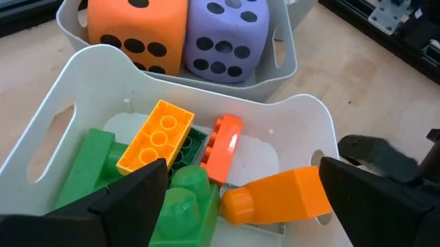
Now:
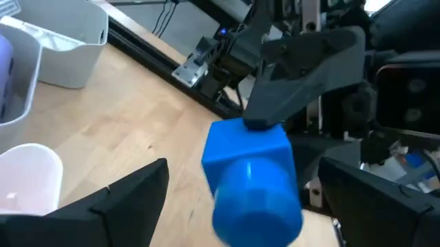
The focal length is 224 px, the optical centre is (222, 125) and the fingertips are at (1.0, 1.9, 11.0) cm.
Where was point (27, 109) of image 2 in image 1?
[296, 64]
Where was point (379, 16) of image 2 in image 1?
out of view
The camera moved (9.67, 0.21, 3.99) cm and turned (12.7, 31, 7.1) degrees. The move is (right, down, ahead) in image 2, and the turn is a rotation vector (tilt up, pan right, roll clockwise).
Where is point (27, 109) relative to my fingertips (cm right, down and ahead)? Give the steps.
In image 1: (296, 64)
Lens distortion: small
With the camera's turn undone = (296, 64) rotated by (-12.7, -31, -7.1) degrees = (166, 116)
Parallax in x = 166 − 27 = 139 px
Pixels from centre = 166 − 222 = -56 px
Depth = (focal length × move right − pixels from centre × move ahead) ÷ parallax = (224 × 9.67 − (-56) × 3.99) ÷ 139 = (2166.08 − (-223.44)) ÷ 139 = 2389.52 ÷ 139 = 17.2 cm
Right of the camera ≈ -15.2 cm
Down from the camera ≈ -1.3 cm
Offset = (right, down, depth) − fingertips = (-15.2, -1.3, 17.2) − (1.0, 1.9, 11.0) = (-16.2, -3.2, 6.2) cm
Would the fingertips close on that exact spot? no
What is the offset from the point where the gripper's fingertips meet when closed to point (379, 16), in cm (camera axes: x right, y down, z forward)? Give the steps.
In image 1: out of view, so can't triangulate
Depth ≈ 17.8 cm
Right of the camera ≈ 12.7 cm
Down from the camera ≈ -8.9 cm
Offset = (right, down, depth) − fingertips = (12.7, -8.9, 17.8) − (1.0, 1.9, 11.0) = (11.7, -10.8, 6.8) cm
Would the fingertips close on that exact spot? no
